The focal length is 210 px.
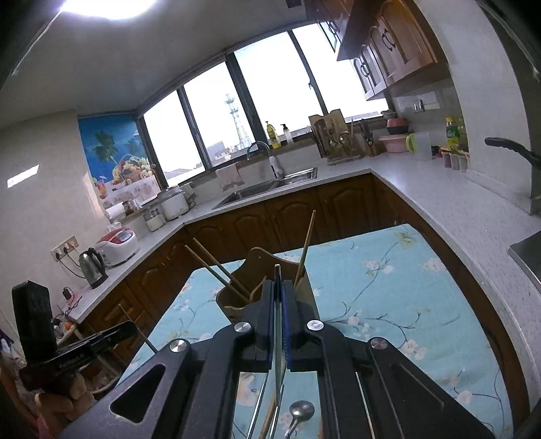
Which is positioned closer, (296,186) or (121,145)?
(296,186)

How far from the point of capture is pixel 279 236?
1442 mm

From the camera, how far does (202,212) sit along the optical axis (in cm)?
159.9

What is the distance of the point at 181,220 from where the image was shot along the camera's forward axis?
1.653 meters

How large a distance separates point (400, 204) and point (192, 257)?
1.479m

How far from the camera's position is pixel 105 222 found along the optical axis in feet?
4.306

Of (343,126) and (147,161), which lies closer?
(343,126)

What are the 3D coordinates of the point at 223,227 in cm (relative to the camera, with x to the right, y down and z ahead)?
(-38.0, -2.9, 149.9)

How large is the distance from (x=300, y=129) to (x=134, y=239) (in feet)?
5.406

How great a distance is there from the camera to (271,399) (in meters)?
0.250

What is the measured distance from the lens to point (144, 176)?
196.9 cm

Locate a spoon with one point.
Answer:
(300, 411)

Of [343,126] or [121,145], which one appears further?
[121,145]

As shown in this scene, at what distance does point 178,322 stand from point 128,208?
1.611 m

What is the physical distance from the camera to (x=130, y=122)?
177.7cm

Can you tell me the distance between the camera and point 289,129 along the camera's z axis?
175.9 centimetres

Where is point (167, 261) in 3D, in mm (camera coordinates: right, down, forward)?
(-757, 209, 1325)

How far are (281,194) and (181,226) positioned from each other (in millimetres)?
838
